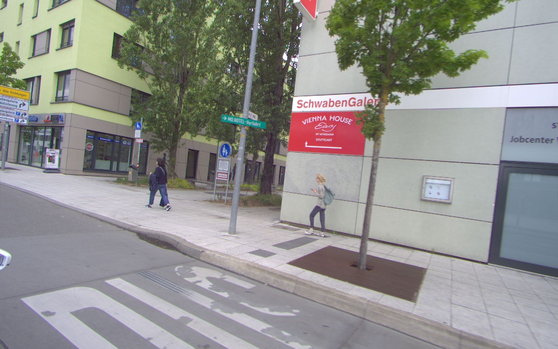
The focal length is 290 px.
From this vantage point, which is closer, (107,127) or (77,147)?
(77,147)

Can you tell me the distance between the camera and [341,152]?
8.22 meters

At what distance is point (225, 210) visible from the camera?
34.9 ft

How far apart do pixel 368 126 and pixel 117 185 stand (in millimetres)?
15535

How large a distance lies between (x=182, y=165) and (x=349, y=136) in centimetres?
1919

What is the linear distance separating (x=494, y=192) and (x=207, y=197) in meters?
13.7

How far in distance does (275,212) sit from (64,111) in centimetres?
1488

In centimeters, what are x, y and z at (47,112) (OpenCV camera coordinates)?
(-1520, -436, 1872)

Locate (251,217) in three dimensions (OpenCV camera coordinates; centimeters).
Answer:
(-99, 116, 996)

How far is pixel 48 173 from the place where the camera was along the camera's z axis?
659 inches

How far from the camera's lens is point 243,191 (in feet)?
78.8

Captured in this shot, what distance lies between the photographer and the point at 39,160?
19.4 m

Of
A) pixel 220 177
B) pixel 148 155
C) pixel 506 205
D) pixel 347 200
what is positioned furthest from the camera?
pixel 148 155

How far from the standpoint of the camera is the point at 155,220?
25.9ft

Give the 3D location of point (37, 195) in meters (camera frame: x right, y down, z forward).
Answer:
(-8.13, 0.43, 9.61)

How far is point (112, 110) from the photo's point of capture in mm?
18992

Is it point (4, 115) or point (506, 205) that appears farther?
point (4, 115)

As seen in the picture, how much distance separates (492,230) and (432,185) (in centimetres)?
151

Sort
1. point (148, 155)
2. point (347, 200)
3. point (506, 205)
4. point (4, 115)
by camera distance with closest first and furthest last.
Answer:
point (506, 205) < point (347, 200) < point (4, 115) < point (148, 155)

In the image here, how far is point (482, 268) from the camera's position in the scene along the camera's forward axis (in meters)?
6.14

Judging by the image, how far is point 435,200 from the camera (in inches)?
271

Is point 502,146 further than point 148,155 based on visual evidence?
No

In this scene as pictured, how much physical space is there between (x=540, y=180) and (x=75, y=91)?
21.4 m
